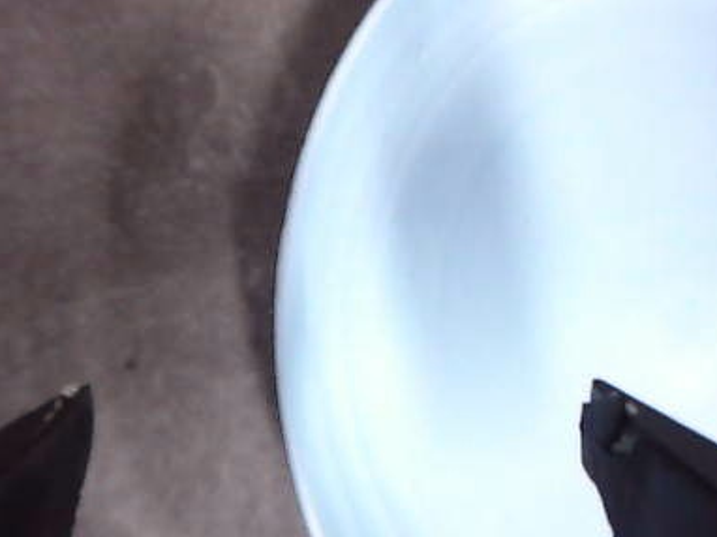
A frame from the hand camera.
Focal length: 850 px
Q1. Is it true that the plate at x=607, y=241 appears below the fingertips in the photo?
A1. No.

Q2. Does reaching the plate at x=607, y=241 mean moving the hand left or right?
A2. From what I can see, right.

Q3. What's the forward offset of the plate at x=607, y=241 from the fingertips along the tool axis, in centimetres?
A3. Something like 6.5 centimetres.

